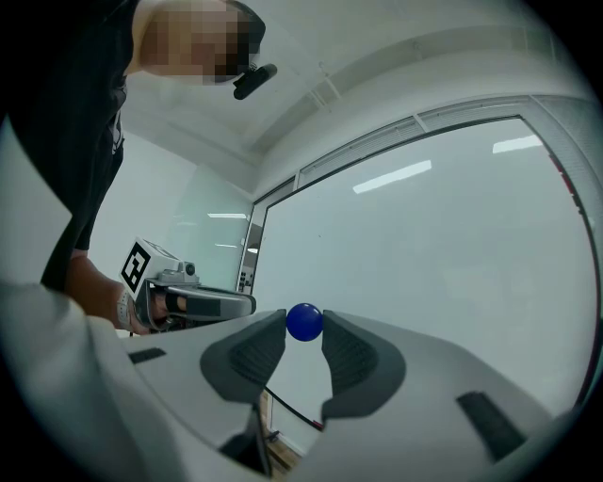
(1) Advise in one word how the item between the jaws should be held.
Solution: gently
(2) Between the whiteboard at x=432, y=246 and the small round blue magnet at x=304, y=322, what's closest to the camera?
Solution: The small round blue magnet.
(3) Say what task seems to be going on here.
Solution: gripping a small round object
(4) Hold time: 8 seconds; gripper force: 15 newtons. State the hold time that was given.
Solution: 8 seconds
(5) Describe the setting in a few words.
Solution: indoor room with a whiteboard
